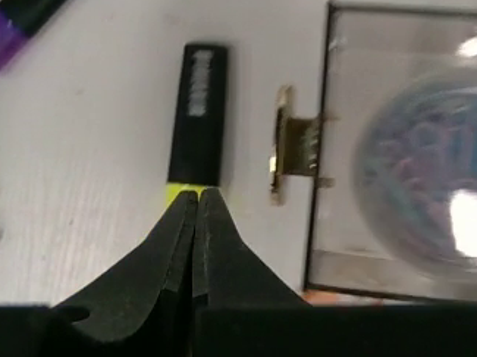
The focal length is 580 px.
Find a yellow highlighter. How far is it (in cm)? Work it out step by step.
Location: (197, 125)
Endpoints: (174, 122), (224, 128)
Apparent span = sqrt((224 - 174)^2 + (128 - 122)^2) = 50 px
Actual span ≈ 2.5 cm
Distance = focal length * actual span / apparent span = 580 * 2.5 / 50 = 29.0 cm
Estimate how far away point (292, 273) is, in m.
0.29
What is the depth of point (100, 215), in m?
0.31
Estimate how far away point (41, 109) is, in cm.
32.3
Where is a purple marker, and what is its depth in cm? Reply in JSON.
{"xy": [24, 11], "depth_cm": 31.2}
